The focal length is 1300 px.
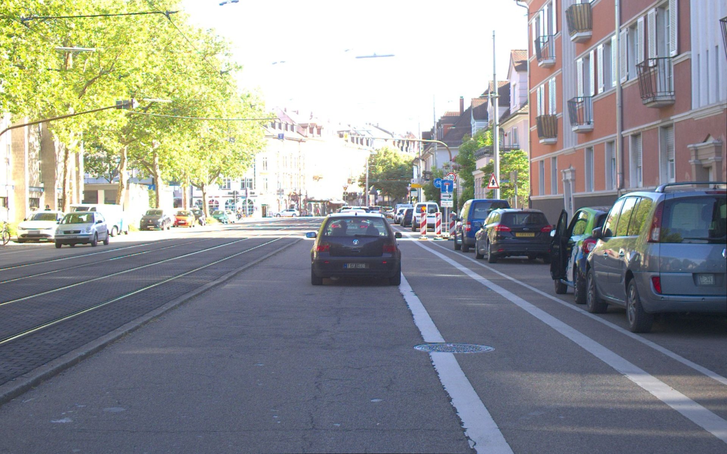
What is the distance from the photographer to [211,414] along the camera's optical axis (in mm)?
9450

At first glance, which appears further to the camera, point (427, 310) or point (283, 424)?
point (427, 310)

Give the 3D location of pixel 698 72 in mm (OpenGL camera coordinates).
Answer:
(8032, 3551, -30848)

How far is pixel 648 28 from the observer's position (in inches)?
1465

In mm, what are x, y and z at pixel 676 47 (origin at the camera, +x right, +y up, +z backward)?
(8174, 4497, -33619)

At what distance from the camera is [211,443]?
8326 millimetres

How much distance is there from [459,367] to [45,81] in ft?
158

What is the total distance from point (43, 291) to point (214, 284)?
3381 mm

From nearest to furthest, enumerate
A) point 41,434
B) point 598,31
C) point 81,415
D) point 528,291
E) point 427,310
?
point 41,434
point 81,415
point 427,310
point 528,291
point 598,31

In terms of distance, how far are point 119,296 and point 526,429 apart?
39.0 ft

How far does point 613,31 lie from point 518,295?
2146 centimetres

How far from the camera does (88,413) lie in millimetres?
9405

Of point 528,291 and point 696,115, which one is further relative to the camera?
point 696,115

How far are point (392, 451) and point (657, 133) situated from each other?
28.7 metres

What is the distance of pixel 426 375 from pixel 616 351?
119 inches

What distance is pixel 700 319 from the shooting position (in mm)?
15647

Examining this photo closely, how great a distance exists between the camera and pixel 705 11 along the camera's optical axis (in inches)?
1180

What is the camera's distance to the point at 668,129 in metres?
34.2

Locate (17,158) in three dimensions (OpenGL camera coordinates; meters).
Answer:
(-20.13, 3.74, -76.16)

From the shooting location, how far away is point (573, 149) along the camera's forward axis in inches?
1973

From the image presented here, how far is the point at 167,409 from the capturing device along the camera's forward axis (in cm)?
971

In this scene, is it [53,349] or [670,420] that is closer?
[670,420]

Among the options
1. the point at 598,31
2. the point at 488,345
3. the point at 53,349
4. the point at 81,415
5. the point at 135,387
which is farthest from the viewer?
the point at 598,31
